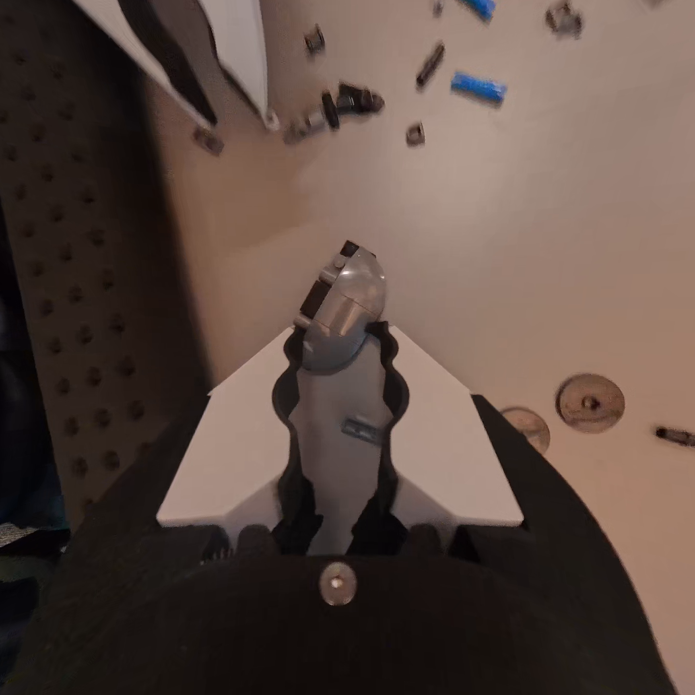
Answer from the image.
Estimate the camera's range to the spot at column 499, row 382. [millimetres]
146 millimetres from the camera.
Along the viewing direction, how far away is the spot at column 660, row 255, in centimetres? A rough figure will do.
Close to 14 centimetres.
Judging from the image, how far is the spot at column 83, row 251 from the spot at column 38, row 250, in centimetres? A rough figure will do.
That's roughly 3 centimetres.
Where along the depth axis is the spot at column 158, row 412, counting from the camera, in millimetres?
About 157 millimetres.
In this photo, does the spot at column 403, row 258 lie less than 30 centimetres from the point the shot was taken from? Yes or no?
Yes
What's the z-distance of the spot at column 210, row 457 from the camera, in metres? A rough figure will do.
The camera is 0.07 metres from the spot at column 210, row 457.
